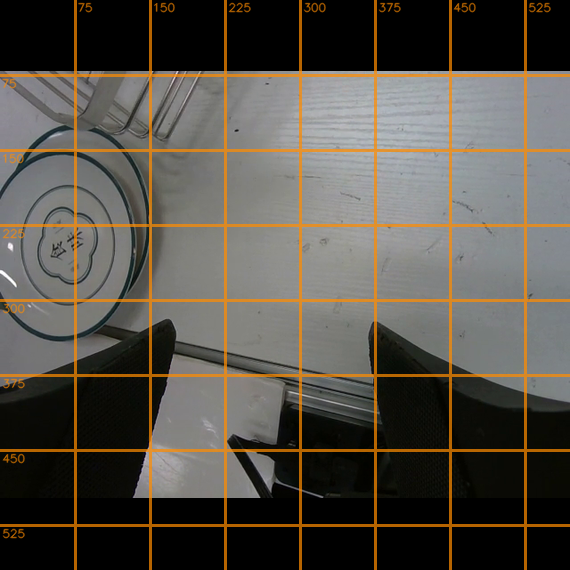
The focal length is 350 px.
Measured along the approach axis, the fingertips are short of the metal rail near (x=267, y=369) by 0.056 meters.
